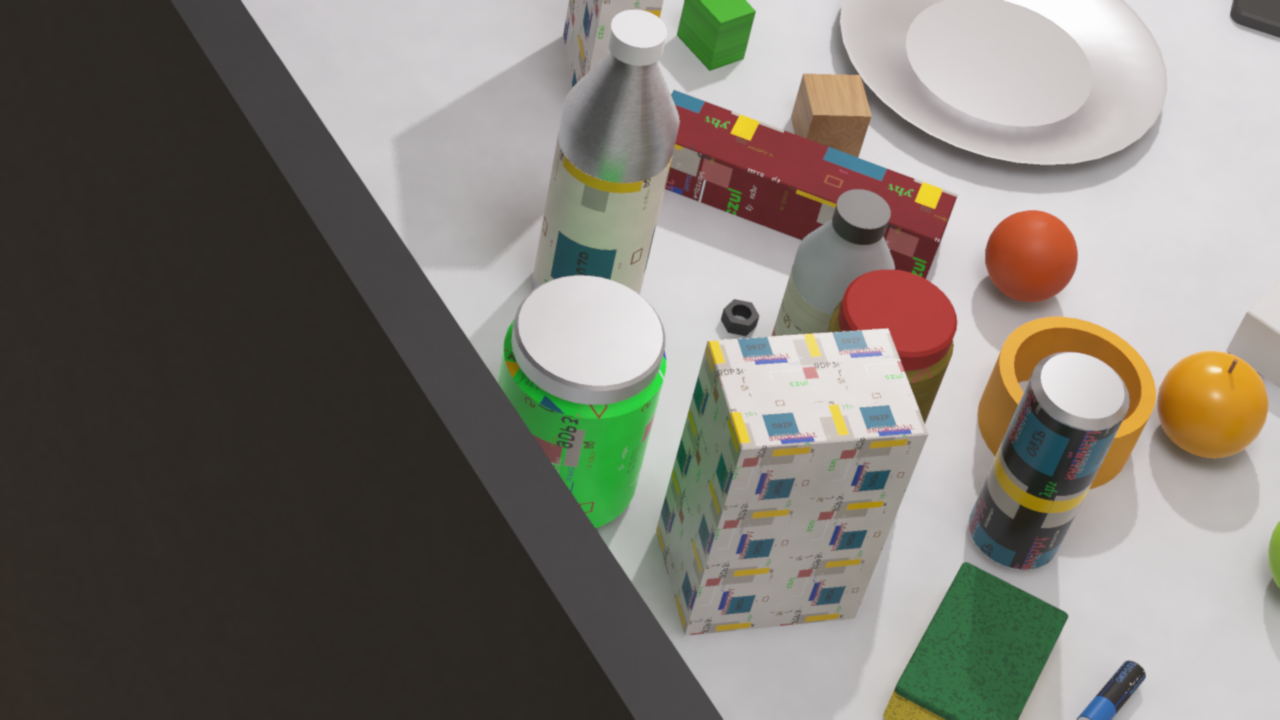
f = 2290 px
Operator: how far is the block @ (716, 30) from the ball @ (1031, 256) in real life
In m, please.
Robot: 0.3 m
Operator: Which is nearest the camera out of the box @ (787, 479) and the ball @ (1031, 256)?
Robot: the box
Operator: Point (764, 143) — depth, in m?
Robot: 1.4 m
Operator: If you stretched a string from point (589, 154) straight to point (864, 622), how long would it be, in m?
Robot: 0.3 m
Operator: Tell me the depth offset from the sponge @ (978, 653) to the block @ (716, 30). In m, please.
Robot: 0.3 m
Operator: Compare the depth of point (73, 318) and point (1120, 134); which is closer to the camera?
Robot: point (73, 318)
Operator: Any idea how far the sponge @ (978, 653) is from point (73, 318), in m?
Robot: 0.5 m
